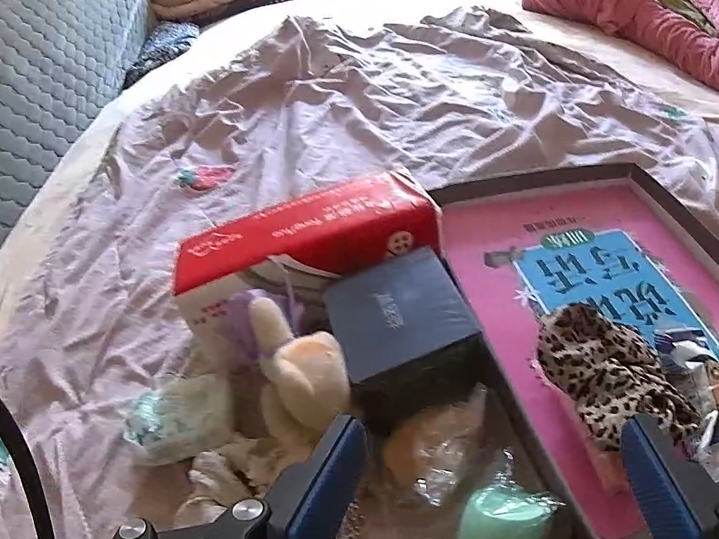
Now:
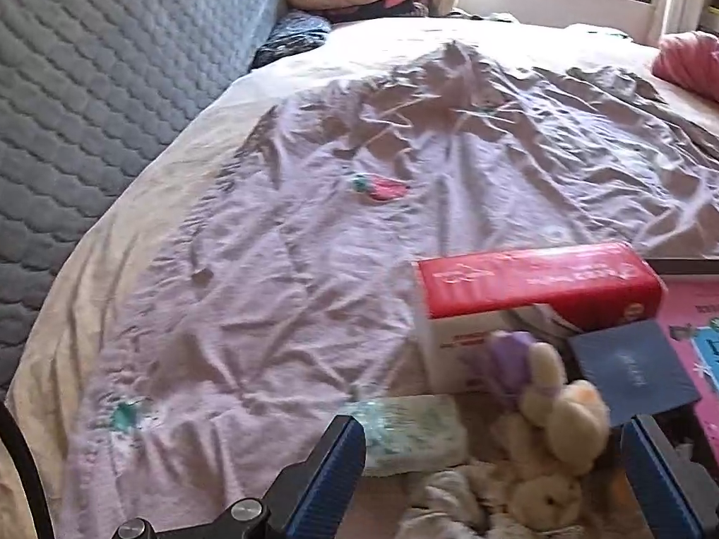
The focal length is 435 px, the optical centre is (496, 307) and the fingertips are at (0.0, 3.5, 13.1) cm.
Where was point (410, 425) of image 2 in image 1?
[179, 409]
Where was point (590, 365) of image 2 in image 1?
[335, 313]
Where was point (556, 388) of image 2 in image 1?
[280, 345]
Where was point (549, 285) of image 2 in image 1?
[294, 234]
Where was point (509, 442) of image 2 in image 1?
[264, 413]
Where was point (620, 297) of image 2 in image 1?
[378, 229]
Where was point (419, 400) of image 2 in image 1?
[195, 382]
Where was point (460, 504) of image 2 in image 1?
[221, 486]
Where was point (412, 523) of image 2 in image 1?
[181, 511]
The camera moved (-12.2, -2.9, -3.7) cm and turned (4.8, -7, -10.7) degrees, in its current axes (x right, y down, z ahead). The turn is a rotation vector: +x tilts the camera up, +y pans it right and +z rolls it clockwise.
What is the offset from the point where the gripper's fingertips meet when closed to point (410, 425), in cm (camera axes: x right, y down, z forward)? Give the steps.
In image 1: (179, 409)
Lens distortion: too large to triangulate
Depth by eye ≈ 26.1 cm
Right of the camera ≈ -5.4 cm
Down from the camera ≈ 7.4 cm
From the fingertips = (right, down, depth) − fingertips = (-5.4, 7.4, 26.1) − (0.0, 3.5, 13.1) = (-5.4, 3.9, 13.0) cm
Is that point where the fingertips would close? no
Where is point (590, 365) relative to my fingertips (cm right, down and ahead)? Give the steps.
In image 1: (335, 313)
Lens distortion: small
With the camera's turn undone = (335, 313) rotated by (-4.8, 7, 10.7) degrees = (391, 324)
Shift in x = 391 − 590 = -199 px
Pixels from centre = 391 − 496 = -105 px
Depth = (focal length × move right − pixels from centre × move ahead) / shift = (435 × (-12.2) − (-105) × (-3.7)) / (-199) = (-5307 − 388.5) / (-199) = -5695.5 / (-199) = 28.6 cm
Right of the camera = (x − centre x) × depth / focal length = (590 − 496) × 28.6 / 435 = 6.2 cm
Down from the camera = (y − centre y) × depth / focal length = (365 − 307) × 28.6 / 435 = 3.8 cm
From the fingertips = (right, down, depth) − fingertips = (6.2, 3.8, 28.6) − (0.0, 3.5, 13.1) = (6.2, 0.3, 15.5) cm
Is that point where the fingertips would close? no
